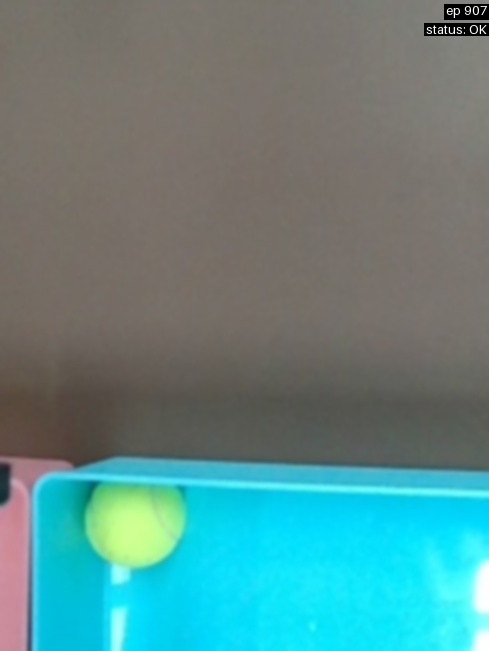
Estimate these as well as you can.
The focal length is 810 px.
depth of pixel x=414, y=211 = 0.556 metres.
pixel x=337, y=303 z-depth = 0.568 metres.
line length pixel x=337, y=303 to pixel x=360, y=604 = 0.211 metres.
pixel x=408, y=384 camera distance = 0.561 metres.
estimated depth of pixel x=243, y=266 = 0.578 metres.
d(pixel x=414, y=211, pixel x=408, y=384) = 0.121 metres.
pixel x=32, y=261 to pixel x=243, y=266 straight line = 0.159 metres.
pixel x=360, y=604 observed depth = 0.572 metres.
